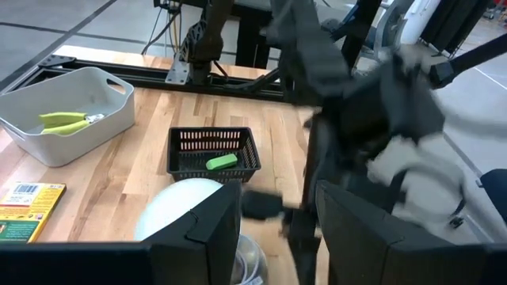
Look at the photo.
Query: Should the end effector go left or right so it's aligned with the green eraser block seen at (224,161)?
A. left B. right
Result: A
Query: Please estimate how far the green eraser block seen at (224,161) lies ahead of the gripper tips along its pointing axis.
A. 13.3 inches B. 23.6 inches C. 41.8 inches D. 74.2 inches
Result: A
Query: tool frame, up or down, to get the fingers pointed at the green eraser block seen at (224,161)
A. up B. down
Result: B
